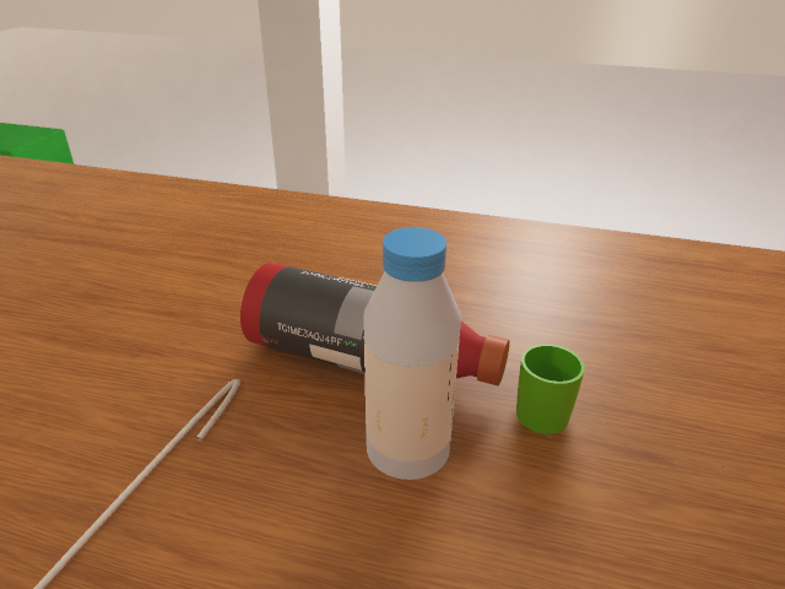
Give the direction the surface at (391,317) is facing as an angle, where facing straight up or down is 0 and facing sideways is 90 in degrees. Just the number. 67
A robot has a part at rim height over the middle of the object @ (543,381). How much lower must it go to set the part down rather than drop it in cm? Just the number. 3.4
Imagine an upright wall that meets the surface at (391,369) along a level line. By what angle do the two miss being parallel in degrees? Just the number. 0
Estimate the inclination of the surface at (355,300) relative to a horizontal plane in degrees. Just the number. 18
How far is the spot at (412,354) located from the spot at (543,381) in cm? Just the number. 9.7
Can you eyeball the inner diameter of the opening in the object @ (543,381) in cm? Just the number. 3.3
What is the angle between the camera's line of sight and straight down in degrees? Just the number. 57
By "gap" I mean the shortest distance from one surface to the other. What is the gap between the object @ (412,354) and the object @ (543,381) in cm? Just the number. 4.7
